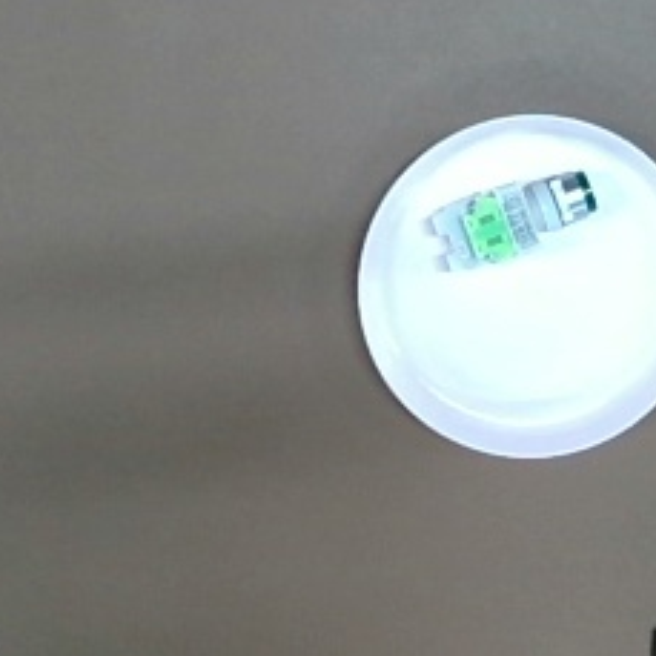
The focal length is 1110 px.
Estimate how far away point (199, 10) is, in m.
0.59
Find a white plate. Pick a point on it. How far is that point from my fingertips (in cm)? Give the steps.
Where the fingertips would meet: at (325, 651), depth ≈ 16.4 cm
White plate: at (537, 356), depth ≈ 61.0 cm
Forward = object depth − fingertip depth = 61.0 − 16.4 = 44.6 cm
Right of the fingertips ≈ 8.7 cm
Down from the fingertips ≈ 0.0 cm
Total distance = √(forward² + right² + down²) = √(44.6² + 8.7² + 0.0²) = 45.4 cm
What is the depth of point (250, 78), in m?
0.59
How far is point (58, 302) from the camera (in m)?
0.61
